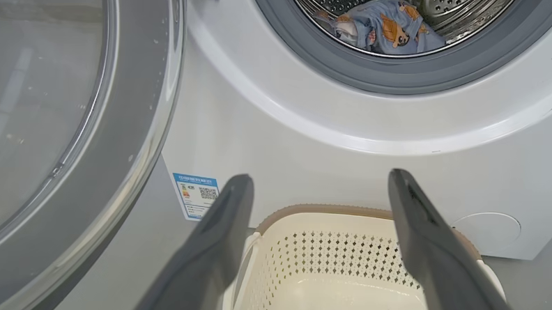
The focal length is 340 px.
distance from the point at column 354, row 180 to the basket @ column 331, row 246?
About 11.1 cm
How far do you reckon the point at column 371, row 188 is from the point at column 296, row 149?
About 11.6 cm
How far is the basket @ column 331, row 246 from where the picture was taken?
About 49.7 cm
Is the point at column 425, row 90 more distant from the camera than 70 cm? Answer yes or no.
No
dist the point at column 433, row 283 to the point at column 517, row 204?
About 45.1 cm
Of the two, the point at column 433, row 283 and the point at column 209, row 169, which one is farther back?
The point at column 209, row 169
please estimate depth for the point at column 517, row 204
About 41.7 cm
For this image, determine the depth of the point at column 371, row 188.
About 45.3 cm
